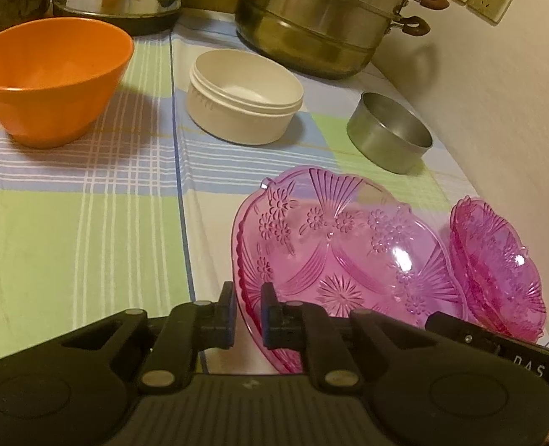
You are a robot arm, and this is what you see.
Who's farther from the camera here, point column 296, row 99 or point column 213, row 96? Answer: point column 296, row 99
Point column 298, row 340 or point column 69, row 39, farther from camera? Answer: point column 69, row 39
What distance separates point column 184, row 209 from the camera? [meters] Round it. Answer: 0.23 m
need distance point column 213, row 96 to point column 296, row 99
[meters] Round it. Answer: 0.09 m
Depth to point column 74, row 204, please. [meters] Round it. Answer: 0.20 m
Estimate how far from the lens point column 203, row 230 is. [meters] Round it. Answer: 0.22 m
